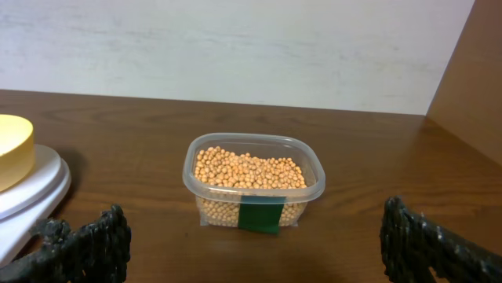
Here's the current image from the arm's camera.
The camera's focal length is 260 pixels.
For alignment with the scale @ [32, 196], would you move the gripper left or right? left
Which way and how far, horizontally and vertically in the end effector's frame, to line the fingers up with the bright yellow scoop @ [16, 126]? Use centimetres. 27.3 left; 3.8 down
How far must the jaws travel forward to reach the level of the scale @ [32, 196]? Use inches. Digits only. 5.7
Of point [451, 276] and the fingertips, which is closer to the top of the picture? the fingertips
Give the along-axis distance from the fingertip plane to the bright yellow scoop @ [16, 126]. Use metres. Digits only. 0.202
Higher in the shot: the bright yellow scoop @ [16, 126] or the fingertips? the bright yellow scoop @ [16, 126]
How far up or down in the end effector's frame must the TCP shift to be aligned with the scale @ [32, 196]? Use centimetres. 9.5 down
